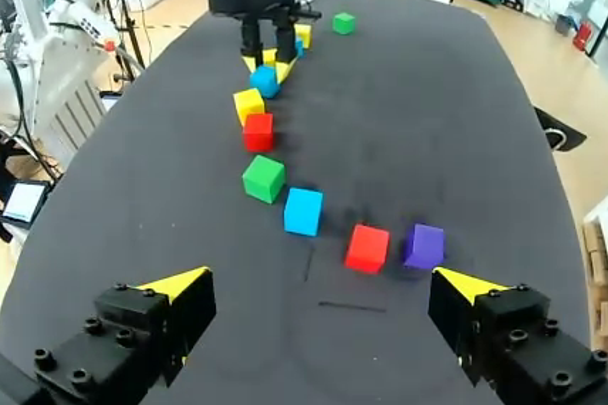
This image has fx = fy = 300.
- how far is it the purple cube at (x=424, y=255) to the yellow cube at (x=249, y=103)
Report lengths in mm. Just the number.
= 249
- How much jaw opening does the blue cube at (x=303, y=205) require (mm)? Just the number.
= 29
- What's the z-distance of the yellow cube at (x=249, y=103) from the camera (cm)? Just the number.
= 33.5
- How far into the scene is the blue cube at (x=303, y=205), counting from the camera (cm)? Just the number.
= 25.7
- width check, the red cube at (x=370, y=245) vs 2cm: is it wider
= yes
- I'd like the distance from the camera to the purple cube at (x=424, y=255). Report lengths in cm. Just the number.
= 24.0
